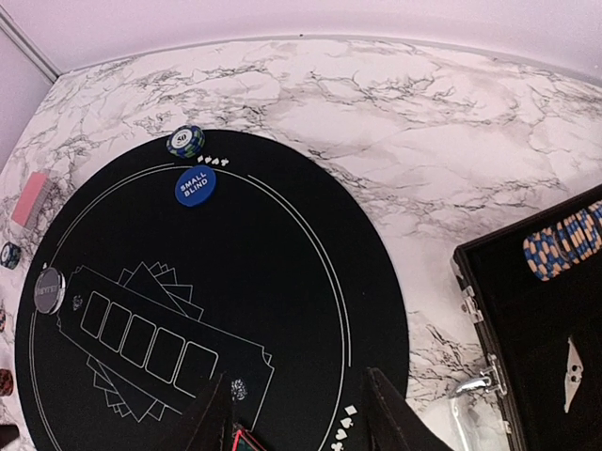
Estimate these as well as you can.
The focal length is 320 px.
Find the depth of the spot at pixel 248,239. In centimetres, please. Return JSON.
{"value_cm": 29.3}
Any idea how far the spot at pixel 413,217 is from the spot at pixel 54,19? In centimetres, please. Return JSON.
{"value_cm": 73.9}
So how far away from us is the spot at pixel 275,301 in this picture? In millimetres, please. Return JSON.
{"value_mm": 265}
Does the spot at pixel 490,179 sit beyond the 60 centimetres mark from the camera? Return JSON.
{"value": false}
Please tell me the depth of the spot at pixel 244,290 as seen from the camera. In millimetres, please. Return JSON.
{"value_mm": 275}
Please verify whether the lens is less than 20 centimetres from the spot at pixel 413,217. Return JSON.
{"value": false}
